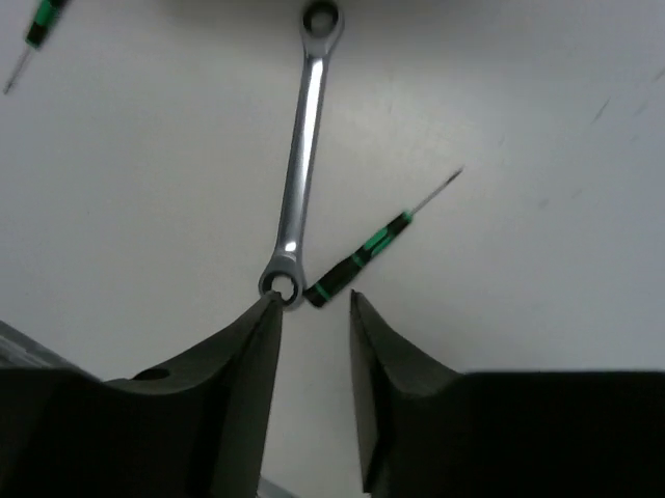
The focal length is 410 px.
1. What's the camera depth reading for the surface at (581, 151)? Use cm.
Relative to the camera, the surface at (581, 151) sits at a depth of 27.6 cm.
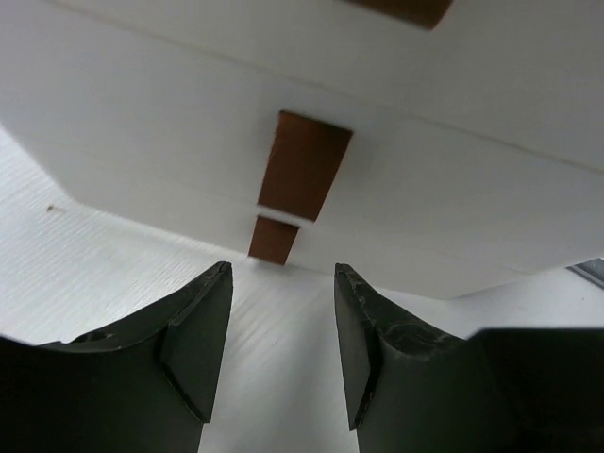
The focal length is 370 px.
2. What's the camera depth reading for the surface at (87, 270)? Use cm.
Relative to the camera, the surface at (87, 270) sits at a depth of 20.5 cm.
